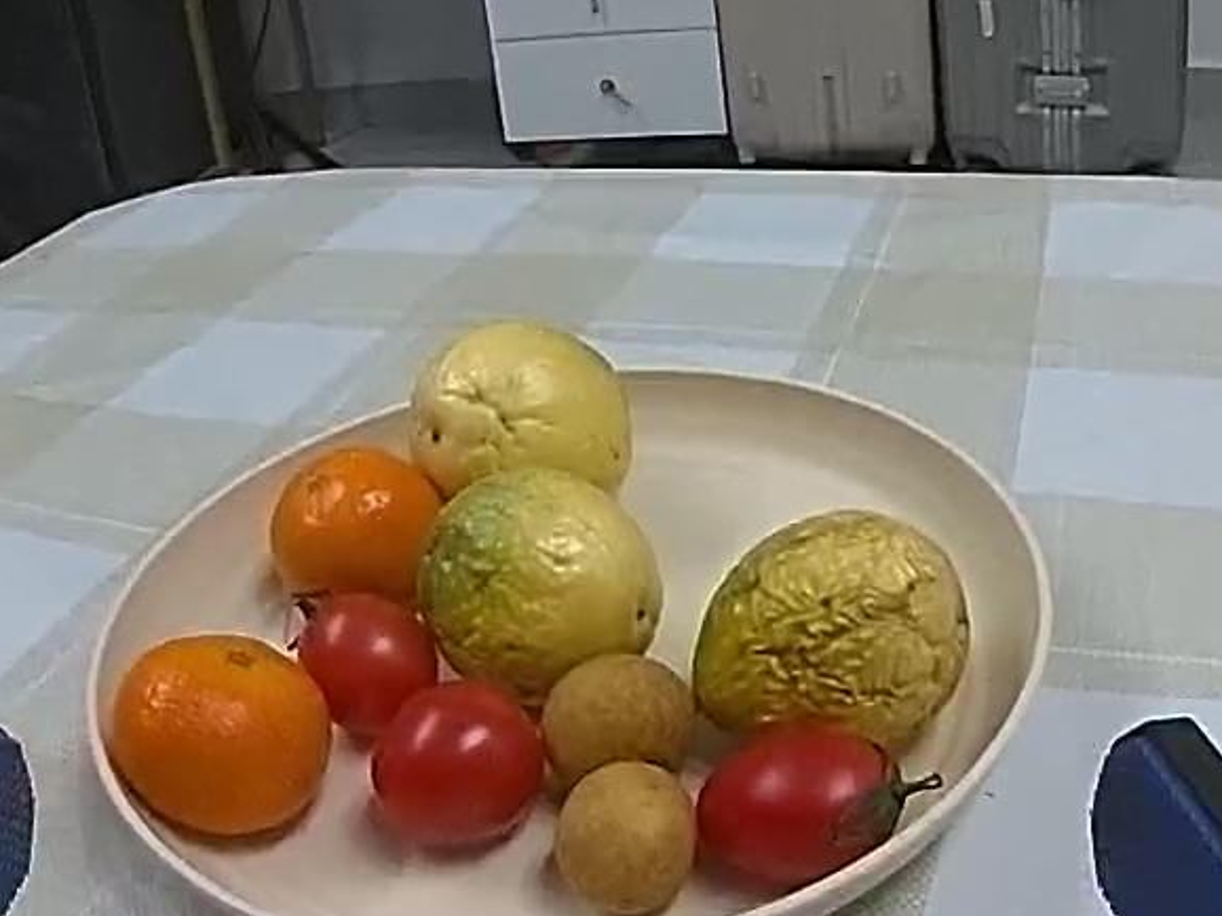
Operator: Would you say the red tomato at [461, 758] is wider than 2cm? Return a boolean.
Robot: true
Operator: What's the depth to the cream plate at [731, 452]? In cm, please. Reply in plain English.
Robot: 33.1cm, roughly.
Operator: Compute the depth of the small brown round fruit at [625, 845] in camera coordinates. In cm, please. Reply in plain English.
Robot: Estimated at 20.0cm.
